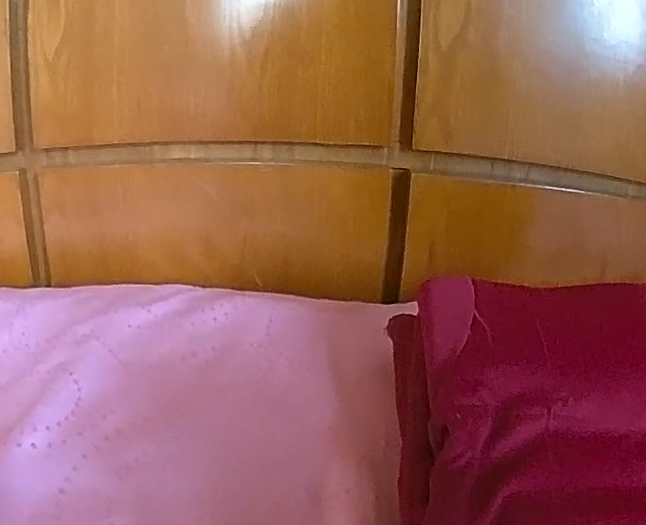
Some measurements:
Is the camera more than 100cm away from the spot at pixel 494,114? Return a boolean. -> false
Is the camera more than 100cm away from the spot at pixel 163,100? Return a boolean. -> false
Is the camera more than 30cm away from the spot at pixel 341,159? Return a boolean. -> true
